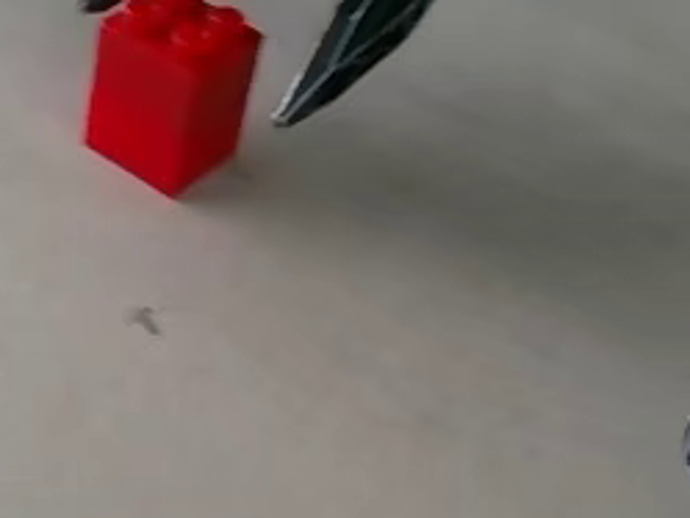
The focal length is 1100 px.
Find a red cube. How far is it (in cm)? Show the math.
Position in the image: (170, 87)
Edges: (92, 70), (246, 105)
Size in pixels = √((246 − 92)² + (105 − 70)²) = 158 px
Real size ≈ 3.9 cm
Distance = focal length × real size ÷ size in pixels = 1100 × 3.9 ÷ 158 = 27.2 cm
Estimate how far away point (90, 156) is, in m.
0.270
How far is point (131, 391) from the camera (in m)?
0.222
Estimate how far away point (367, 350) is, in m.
0.242
